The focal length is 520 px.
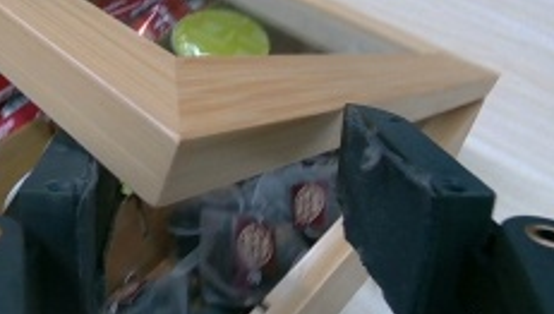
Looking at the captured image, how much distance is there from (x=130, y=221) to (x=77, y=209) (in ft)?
0.517

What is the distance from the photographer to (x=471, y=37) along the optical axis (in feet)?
1.362

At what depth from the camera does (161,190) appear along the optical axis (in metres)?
0.077

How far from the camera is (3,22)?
0.086 meters

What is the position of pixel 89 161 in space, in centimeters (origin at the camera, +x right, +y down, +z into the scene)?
(-2.9, 0.1, 7.8)

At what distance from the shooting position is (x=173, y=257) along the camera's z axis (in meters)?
0.248

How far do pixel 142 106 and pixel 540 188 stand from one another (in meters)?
0.304

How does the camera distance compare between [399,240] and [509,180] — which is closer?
[399,240]

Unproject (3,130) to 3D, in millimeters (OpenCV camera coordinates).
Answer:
(-135, -12, 239)

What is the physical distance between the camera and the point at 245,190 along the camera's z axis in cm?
24.2

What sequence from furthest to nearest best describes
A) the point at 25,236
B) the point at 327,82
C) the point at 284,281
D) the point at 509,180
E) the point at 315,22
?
1. the point at 509,180
2. the point at 315,22
3. the point at 284,281
4. the point at 327,82
5. the point at 25,236

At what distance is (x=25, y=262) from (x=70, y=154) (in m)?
0.025

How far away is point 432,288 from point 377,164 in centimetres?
1.9

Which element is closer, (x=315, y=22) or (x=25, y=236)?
(x=25, y=236)

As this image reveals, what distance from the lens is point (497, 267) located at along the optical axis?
0.073 meters

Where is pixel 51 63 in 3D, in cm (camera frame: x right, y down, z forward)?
(-3.8, -1.6, 8.2)

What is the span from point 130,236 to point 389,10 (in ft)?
0.983

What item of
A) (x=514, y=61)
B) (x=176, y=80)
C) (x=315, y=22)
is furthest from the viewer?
(x=514, y=61)

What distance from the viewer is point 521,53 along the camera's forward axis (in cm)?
40.6

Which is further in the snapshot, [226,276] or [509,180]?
[509,180]

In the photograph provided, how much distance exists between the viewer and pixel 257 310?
18.7 cm

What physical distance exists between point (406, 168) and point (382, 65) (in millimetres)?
114

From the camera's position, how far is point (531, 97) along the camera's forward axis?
37.7 cm
